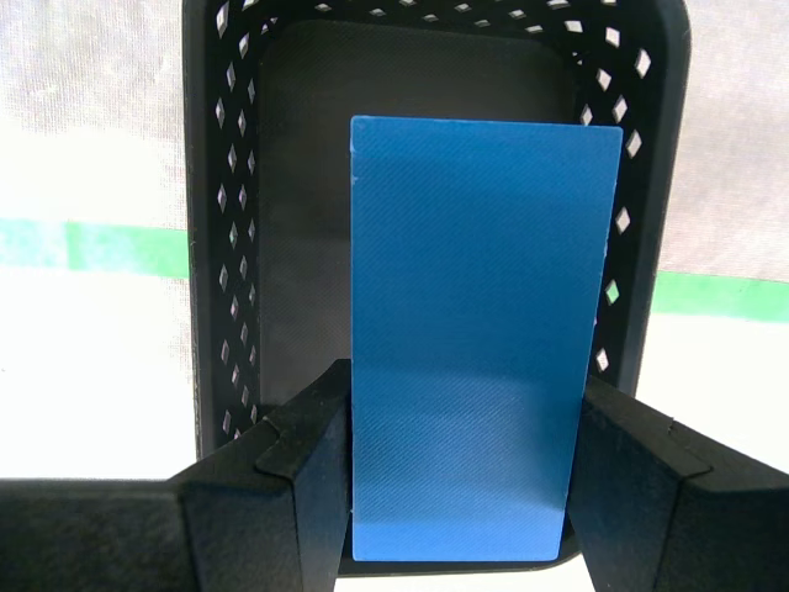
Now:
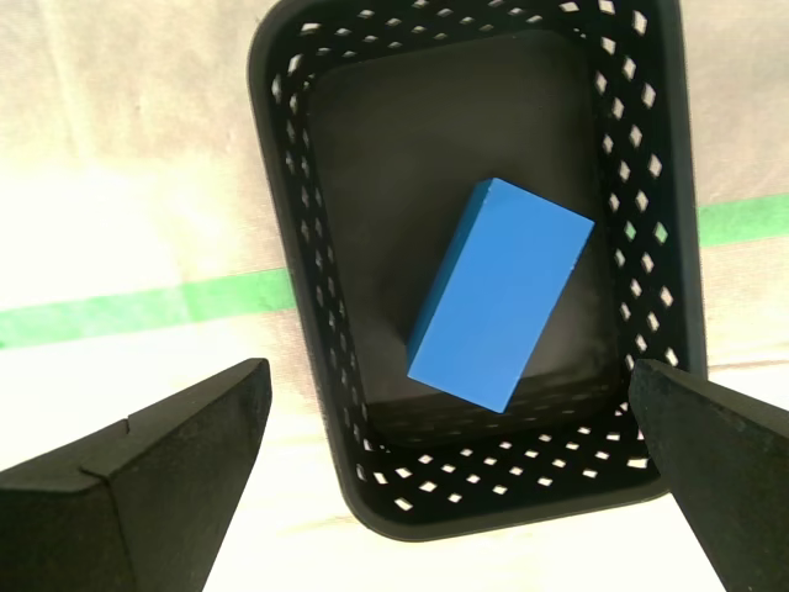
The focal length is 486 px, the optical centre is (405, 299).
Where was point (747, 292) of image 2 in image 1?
[674, 367]
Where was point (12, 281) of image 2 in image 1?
out of view
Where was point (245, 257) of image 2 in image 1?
[152, 209]
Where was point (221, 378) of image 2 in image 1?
on the gripper
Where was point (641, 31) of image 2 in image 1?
[642, 73]
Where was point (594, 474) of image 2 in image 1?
hidden
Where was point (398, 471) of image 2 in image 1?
hidden
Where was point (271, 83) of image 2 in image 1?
[217, 9]
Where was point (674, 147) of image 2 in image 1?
[648, 206]
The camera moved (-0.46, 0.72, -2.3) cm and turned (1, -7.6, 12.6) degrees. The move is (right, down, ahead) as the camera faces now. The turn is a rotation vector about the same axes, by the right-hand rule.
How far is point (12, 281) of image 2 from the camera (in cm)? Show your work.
In image 1: out of view, so can't triangulate
Estimated depth: about 21.9 cm
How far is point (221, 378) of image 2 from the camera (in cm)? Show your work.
In image 1: it moves with the camera, so can't triangulate
Estimated depth: about 9.2 cm
